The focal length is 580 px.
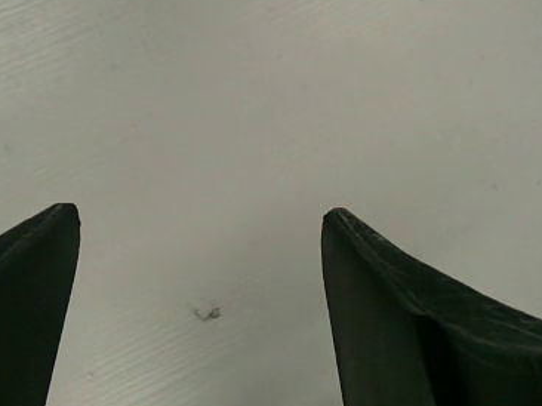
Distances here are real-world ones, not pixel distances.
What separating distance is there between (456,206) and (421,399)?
35.0 cm

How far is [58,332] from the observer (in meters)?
0.13

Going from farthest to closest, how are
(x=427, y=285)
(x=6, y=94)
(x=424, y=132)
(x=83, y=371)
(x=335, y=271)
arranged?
(x=424, y=132) → (x=83, y=371) → (x=6, y=94) → (x=335, y=271) → (x=427, y=285)

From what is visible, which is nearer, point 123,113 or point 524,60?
point 123,113

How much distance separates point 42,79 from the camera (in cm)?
32.8

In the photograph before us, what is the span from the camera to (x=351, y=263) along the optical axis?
116 millimetres

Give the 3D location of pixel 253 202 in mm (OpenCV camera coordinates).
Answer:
(-11, -1, 372)

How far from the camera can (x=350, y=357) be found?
12.1 centimetres

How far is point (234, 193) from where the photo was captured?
368 mm

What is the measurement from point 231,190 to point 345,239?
249 mm

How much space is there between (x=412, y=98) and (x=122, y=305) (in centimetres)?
23.2

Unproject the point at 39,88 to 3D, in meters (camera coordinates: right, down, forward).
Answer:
(-0.137, -0.068, 0.328)

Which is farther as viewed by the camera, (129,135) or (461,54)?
(461,54)

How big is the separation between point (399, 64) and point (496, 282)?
16.9 cm

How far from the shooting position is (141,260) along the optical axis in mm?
358

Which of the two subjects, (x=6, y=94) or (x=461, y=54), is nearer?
(x=6, y=94)

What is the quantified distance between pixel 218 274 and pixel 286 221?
0.06 metres

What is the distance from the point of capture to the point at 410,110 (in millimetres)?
393

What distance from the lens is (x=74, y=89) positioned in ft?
1.09

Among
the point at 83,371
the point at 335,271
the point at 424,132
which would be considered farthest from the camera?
the point at 424,132

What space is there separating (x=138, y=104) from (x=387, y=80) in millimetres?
164

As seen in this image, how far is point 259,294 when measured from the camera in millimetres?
381

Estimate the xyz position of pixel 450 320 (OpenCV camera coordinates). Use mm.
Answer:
(24, 15, 80)
